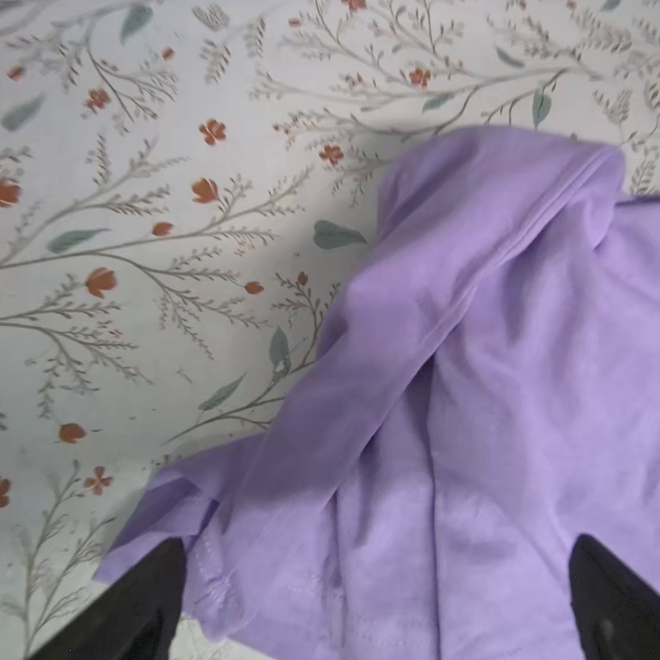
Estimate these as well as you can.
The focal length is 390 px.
Q: The purple cloth at (504, 414), left or right of the fingertips, and how much?
A. 54 mm left B. 54 mm right
A: B.
Q: So how far away from us is the purple cloth at (504, 414) in this picture?
A. 80 mm B. 158 mm C. 112 mm D. 57 mm
A: B.
